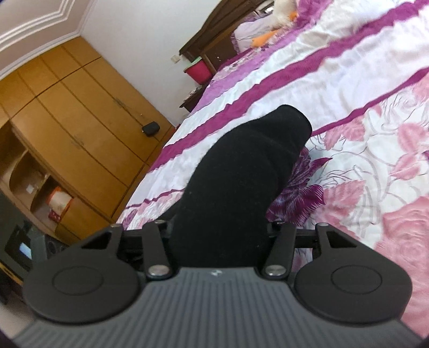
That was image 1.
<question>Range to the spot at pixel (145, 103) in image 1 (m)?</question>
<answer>2.58 m.</answer>
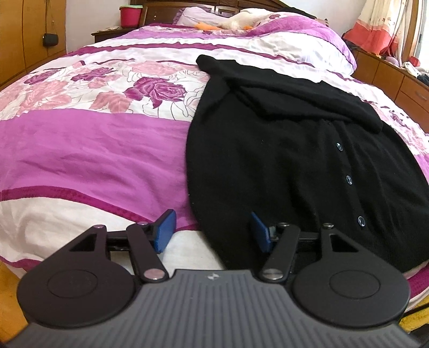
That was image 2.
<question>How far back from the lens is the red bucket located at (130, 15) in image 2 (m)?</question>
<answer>1.48 m.</answer>
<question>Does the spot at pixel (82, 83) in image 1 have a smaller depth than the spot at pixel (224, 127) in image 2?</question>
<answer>Nope.</answer>
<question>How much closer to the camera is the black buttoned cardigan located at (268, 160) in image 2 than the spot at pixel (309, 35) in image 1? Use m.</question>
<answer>0.31 m.</answer>
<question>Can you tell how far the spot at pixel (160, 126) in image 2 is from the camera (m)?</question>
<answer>0.21 m.</answer>
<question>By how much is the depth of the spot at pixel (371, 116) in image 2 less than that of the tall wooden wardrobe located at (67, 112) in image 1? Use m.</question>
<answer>1.40 m.</answer>
